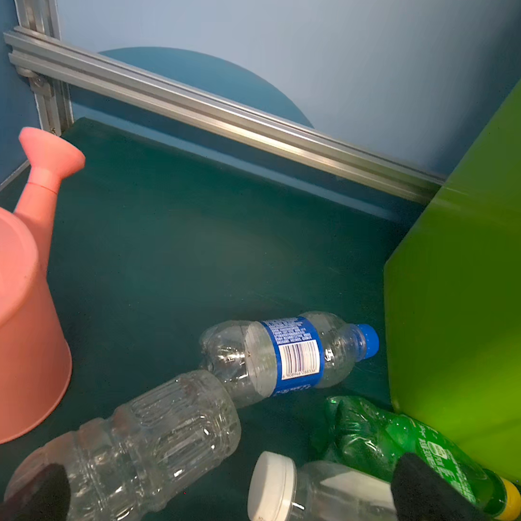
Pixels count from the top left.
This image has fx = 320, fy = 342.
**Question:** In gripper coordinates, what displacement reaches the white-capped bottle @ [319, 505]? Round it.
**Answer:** Right 2 in, down 4 in, forward 2 in

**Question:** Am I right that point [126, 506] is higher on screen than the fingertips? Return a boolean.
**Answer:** False

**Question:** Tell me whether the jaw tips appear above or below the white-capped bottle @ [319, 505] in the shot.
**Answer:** Above

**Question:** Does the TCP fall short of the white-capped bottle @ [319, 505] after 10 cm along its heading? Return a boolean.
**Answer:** False

